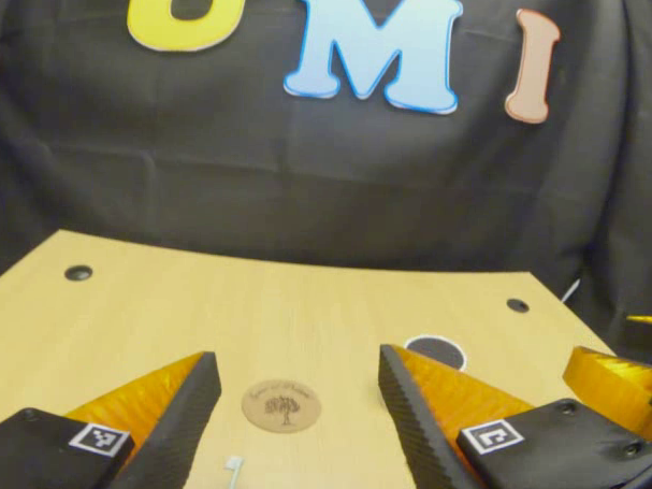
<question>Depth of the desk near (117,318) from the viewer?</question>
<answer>0.475 m.</answer>
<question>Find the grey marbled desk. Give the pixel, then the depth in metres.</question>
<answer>I can't tell, because I don't see any grey marbled desk.</answer>
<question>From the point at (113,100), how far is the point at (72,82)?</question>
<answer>0.155 m.</answer>
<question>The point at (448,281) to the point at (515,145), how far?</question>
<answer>0.446 m.</answer>
